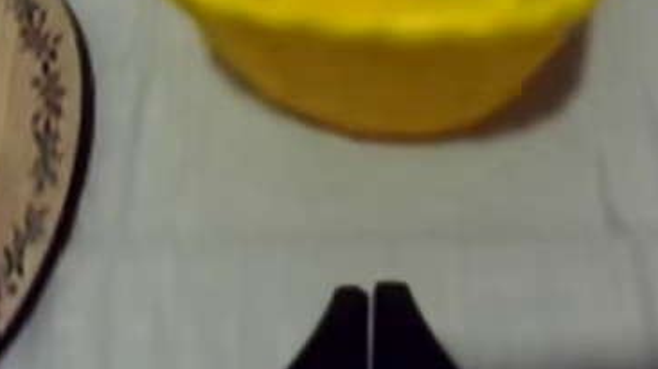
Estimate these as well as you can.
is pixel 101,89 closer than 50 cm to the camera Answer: Yes
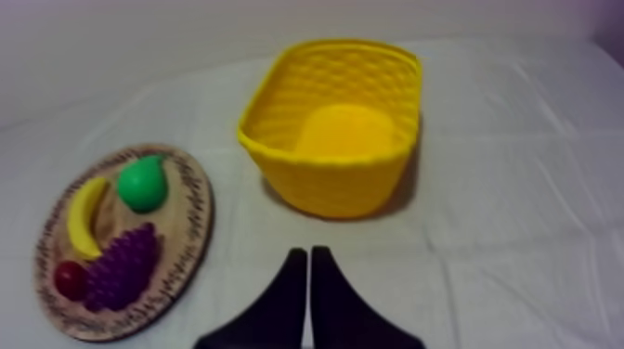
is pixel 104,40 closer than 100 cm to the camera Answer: Yes
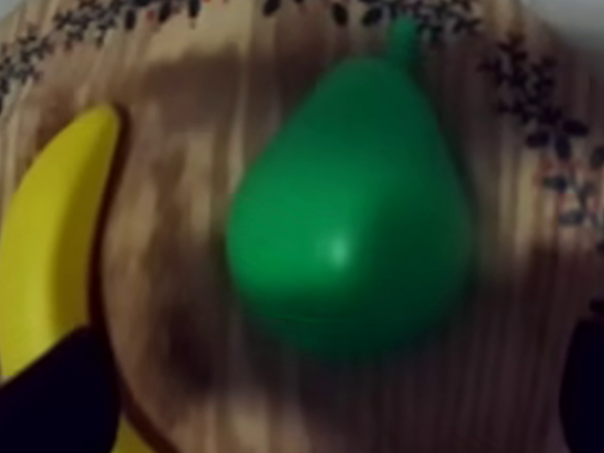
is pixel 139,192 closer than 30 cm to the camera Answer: Yes
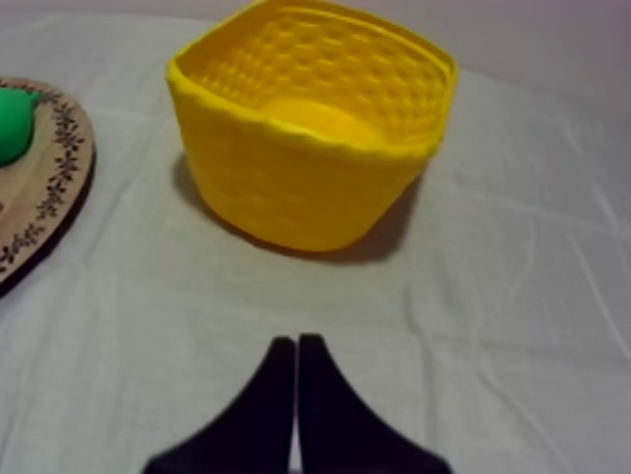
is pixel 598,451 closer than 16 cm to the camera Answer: No
